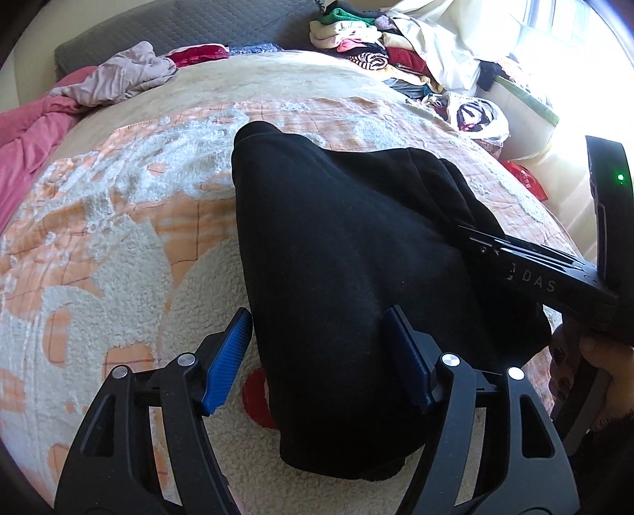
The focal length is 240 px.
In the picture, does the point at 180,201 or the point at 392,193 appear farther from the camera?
the point at 180,201

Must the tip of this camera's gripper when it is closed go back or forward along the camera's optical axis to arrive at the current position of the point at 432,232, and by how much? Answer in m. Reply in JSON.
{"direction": "forward", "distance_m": 0.026}

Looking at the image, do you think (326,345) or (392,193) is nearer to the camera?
(326,345)

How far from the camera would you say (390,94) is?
0.561m

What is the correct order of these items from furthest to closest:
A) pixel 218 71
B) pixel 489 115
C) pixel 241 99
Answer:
pixel 489 115, pixel 218 71, pixel 241 99

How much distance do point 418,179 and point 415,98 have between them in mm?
1553

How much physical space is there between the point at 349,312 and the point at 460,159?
37.0cm

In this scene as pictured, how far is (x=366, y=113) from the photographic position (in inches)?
15.97

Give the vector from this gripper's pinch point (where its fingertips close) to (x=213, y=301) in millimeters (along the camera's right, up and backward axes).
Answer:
(-69, 2, -23)

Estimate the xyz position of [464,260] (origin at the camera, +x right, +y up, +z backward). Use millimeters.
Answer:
(102, -5, -145)

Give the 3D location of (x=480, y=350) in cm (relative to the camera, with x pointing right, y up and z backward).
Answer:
(9.5, -5.7, -11.0)

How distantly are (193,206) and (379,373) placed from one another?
20.7 centimetres

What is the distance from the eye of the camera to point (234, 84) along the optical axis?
0.537 m

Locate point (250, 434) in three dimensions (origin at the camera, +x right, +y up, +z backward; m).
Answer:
(-0.037, -0.100, -0.104)

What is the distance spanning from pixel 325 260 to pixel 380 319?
3.7cm

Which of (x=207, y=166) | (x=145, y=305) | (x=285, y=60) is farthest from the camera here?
(x=285, y=60)

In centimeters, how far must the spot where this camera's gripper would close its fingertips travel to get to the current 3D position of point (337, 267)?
3.4

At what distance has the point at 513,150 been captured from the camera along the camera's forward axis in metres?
1.040

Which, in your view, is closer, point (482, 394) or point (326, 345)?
point (482, 394)

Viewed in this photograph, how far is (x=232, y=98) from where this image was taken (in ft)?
1.424

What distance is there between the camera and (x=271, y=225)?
12.5 centimetres

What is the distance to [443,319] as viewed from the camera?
117 mm

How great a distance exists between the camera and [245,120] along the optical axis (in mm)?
350

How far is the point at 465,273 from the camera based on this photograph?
0.138m

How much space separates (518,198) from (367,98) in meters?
0.404

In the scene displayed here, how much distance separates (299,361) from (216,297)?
0.091 meters

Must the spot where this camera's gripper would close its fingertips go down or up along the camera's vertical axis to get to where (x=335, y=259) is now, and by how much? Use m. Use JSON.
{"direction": "up", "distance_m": 0.032}
